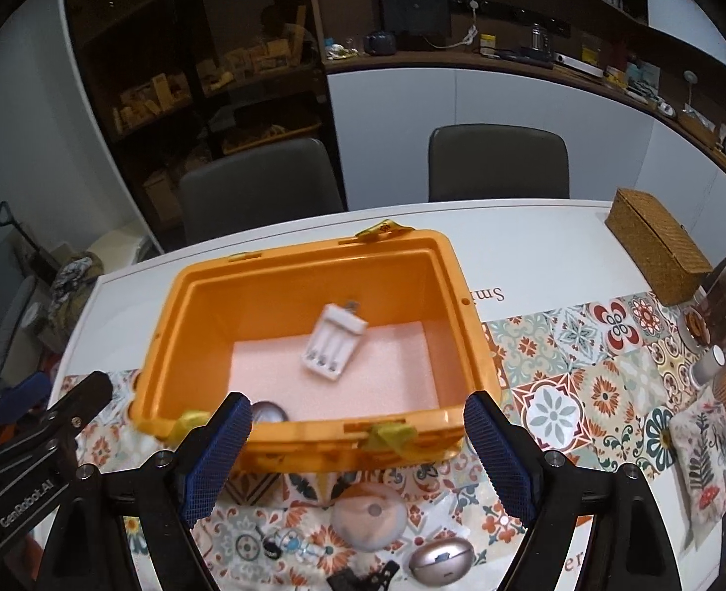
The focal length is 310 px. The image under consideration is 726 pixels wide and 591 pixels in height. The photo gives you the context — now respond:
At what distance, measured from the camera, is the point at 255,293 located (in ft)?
1.080

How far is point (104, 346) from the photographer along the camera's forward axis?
17.07 inches

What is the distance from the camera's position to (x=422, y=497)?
261mm

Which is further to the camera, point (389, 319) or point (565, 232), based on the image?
point (565, 232)

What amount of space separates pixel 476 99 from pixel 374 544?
112.8 centimetres

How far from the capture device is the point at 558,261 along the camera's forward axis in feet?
1.512

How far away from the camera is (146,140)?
944 millimetres

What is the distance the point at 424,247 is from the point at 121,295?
0.638 meters

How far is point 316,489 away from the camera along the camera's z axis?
276mm

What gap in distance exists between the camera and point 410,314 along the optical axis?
1.236ft

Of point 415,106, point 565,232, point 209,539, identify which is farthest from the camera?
point 415,106

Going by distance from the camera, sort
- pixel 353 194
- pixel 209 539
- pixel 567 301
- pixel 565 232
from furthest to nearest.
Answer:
pixel 353 194 → pixel 565 232 → pixel 567 301 → pixel 209 539

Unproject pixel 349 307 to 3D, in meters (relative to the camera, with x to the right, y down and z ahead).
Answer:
(-0.016, 0.014, 0.351)

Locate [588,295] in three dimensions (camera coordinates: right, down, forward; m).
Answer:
(0.374, -0.007, 0.407)

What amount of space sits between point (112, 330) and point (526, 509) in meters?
0.680

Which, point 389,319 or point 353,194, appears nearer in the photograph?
point 389,319

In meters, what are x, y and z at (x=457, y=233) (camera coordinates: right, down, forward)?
(0.170, -0.113, 0.526)

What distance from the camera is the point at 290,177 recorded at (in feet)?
2.105

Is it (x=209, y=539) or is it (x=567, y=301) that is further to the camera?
(x=567, y=301)

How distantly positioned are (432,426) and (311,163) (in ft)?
2.006

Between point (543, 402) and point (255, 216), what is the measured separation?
67.0cm

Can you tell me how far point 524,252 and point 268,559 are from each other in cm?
58.5

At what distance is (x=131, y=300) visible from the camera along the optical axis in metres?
0.508
